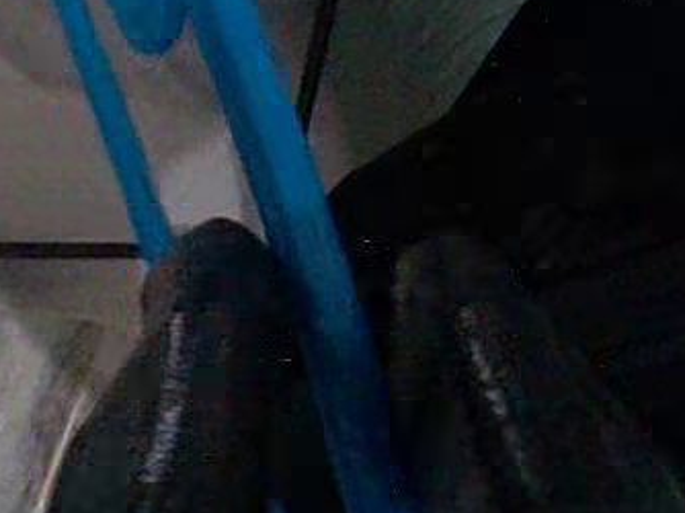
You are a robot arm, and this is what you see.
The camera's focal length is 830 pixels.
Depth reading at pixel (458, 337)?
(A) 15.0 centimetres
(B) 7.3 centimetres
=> (B)
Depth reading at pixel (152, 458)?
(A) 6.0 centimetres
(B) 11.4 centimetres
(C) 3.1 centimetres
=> (A)
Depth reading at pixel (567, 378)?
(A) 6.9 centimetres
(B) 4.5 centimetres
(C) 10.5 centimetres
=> (A)
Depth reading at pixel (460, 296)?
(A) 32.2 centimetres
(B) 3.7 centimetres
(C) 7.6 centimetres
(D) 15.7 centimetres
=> (C)
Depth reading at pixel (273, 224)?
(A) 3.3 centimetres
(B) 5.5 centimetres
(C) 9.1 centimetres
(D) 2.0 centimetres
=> (C)
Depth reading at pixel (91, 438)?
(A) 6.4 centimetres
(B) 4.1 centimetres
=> (A)
